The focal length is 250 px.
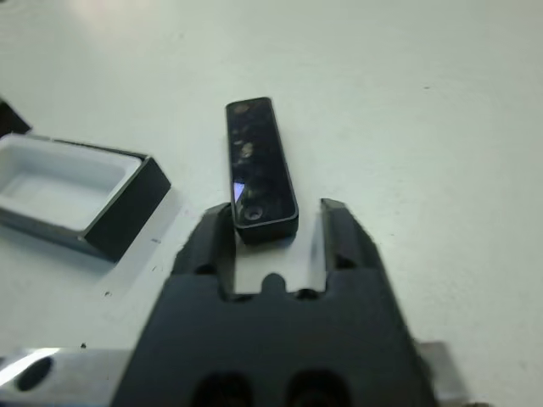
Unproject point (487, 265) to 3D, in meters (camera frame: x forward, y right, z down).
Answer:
(0.096, 0.080, 0.019)

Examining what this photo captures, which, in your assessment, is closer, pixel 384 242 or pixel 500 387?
pixel 500 387

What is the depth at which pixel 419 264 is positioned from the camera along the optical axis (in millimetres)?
99

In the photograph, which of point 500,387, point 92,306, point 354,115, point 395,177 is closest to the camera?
point 500,387

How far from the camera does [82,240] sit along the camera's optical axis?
9.7cm

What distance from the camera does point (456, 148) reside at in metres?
0.132

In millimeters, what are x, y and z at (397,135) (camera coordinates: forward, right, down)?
(142, 66, -46)

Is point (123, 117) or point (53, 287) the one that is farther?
point (123, 117)

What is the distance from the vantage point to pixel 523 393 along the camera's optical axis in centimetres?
7.3

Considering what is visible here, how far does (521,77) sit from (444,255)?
0.159 m

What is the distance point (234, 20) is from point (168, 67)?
0.104m

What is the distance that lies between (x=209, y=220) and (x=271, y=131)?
0.061m

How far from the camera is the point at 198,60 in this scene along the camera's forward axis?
0.220m

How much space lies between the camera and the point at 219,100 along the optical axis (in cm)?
18.0

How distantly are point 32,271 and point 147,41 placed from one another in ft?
0.833

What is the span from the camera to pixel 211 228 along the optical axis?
87 mm

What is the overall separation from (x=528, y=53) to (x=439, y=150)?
0.144 metres

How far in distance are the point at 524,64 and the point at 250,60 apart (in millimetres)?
204

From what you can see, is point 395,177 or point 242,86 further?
point 242,86

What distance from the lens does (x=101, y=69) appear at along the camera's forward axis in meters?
0.234

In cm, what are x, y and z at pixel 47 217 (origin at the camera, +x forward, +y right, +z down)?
(10.4, -9.7, 0.0)

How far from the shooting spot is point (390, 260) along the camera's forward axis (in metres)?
0.101

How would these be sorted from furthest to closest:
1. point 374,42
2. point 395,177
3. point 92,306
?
point 374,42, point 395,177, point 92,306
